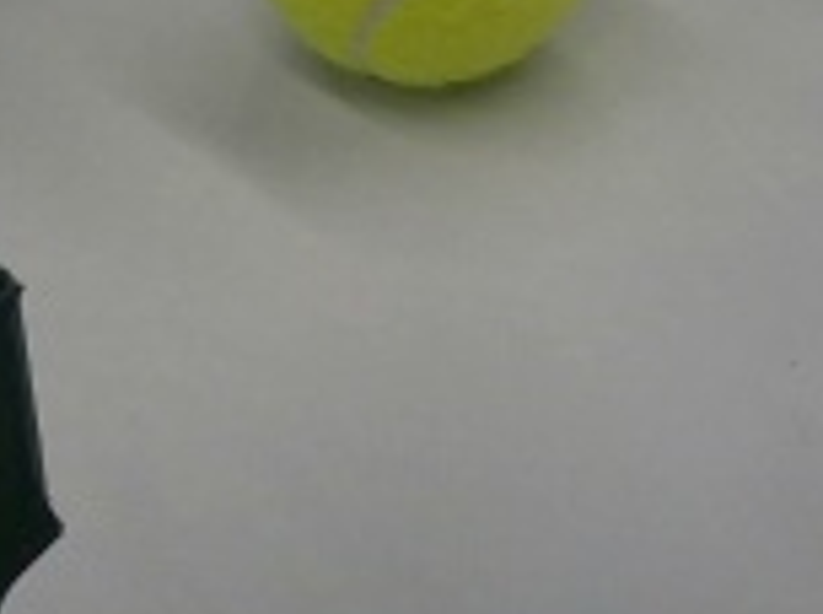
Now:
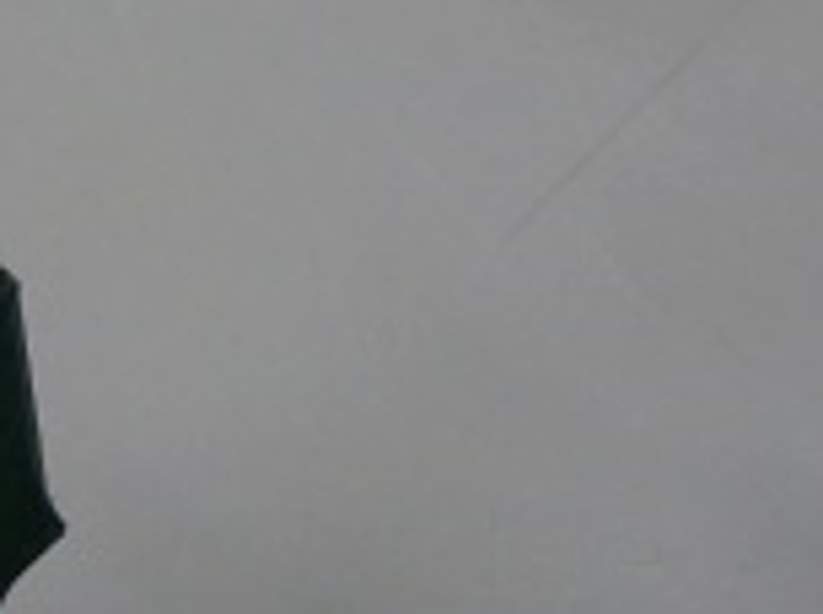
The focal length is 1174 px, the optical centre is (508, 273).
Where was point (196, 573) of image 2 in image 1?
out of view
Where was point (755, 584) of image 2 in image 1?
out of view
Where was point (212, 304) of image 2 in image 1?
[595, 375]
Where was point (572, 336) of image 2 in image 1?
out of view
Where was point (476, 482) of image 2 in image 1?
out of view
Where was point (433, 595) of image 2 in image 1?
out of view
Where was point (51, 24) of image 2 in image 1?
hidden
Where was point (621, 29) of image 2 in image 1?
out of view
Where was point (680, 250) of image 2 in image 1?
out of view
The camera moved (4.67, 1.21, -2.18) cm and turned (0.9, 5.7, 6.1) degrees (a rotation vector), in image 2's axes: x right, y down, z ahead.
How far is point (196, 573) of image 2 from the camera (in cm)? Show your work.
Same point in image 1: out of view, so can't triangulate
Depth by eye ≈ 15.6 cm
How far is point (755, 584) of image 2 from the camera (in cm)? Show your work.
Same point in image 1: out of view, so can't triangulate
Depth by eye ≈ 15.6 cm
